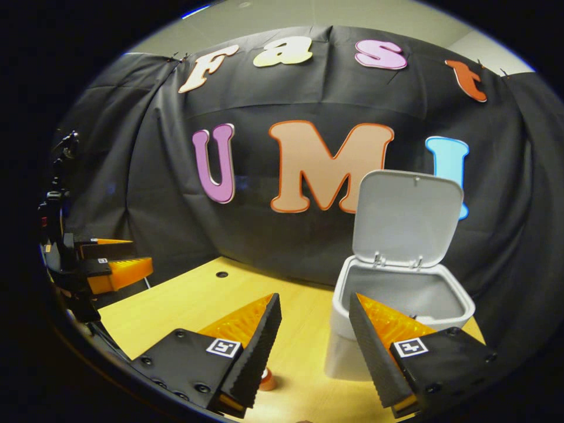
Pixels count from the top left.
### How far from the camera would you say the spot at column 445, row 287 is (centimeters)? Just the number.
21.8

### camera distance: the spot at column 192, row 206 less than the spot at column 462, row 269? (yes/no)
No.

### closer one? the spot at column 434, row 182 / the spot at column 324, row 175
spot at column 434, row 182

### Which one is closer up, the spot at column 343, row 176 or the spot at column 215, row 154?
spot at column 343, row 176

